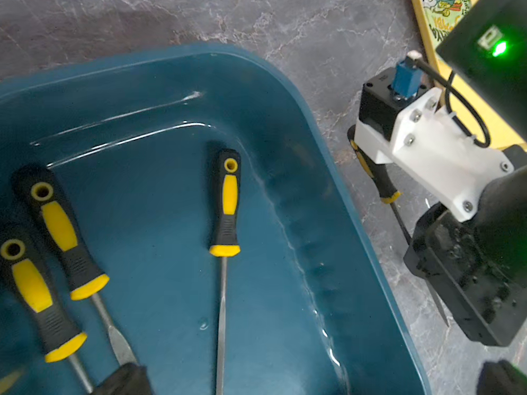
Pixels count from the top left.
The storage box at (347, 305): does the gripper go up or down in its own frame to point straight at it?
down
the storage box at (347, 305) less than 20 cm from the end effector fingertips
yes
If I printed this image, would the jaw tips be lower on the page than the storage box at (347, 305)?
yes
